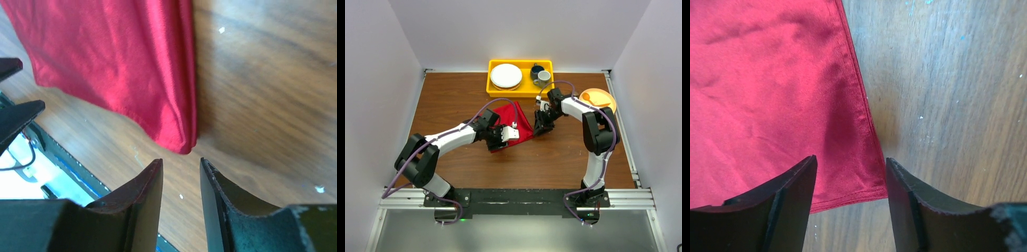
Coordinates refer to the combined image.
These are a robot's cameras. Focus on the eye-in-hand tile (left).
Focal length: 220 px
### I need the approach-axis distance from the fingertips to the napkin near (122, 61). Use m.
Approximately 0.064 meters.

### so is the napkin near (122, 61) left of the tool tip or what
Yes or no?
yes

